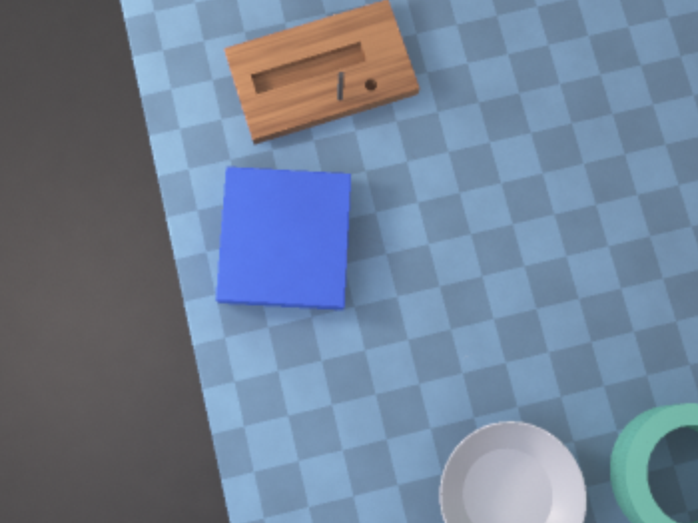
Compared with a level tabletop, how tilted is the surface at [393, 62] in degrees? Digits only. 0
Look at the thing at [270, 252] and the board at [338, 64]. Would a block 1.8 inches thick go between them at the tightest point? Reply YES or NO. NO.
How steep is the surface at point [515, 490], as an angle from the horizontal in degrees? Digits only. 0
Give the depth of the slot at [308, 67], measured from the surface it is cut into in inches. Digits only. 0.4
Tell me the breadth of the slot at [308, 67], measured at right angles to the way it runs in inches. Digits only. 0.7
